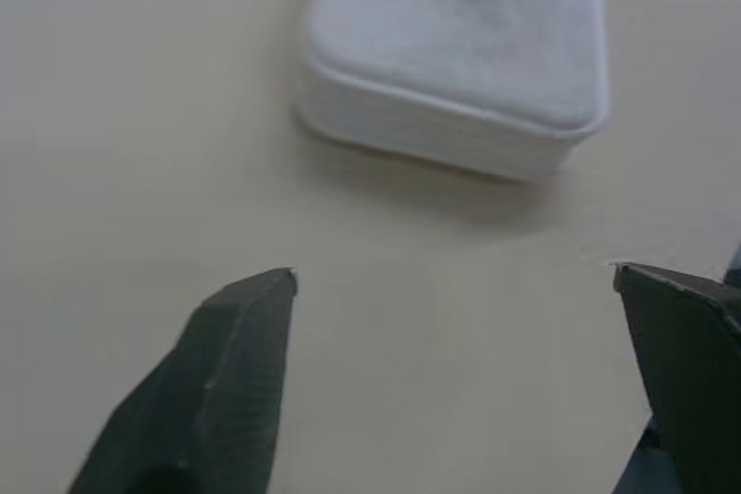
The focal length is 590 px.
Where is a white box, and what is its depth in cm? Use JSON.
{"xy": [455, 33], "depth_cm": 15.4}
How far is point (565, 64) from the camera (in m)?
0.156
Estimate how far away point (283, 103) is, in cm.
17.1
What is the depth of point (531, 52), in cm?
15.5
